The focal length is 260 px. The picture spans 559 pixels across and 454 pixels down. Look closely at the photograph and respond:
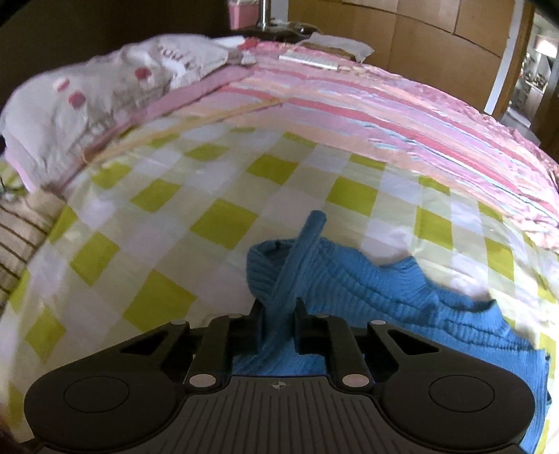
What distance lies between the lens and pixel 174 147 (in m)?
0.392

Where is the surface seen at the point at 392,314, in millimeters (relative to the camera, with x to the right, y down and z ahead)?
(98, 63, 206)

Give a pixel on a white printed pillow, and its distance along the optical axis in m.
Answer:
(115, 90), 0.378 m

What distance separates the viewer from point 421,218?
0.306m

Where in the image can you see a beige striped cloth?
[21,231]

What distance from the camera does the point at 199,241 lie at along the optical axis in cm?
26.9

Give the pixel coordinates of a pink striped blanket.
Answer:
(402, 115)

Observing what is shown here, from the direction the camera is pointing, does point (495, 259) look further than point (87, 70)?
No

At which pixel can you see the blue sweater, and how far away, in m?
(367, 278), 0.217 m

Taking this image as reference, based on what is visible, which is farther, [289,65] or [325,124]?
[289,65]

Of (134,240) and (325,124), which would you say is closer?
(134,240)

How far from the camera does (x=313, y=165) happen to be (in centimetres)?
36.6

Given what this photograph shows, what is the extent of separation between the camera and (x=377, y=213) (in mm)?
307

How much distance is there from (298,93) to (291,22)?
1.176 meters

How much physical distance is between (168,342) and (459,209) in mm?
404

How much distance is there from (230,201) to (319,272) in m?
0.156

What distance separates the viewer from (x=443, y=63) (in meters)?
1.329

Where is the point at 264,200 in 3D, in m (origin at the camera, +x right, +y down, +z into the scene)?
(-0.019, -0.049, 0.312)

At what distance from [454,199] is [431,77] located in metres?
1.874

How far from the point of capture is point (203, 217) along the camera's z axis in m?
0.290

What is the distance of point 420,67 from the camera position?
1446 mm
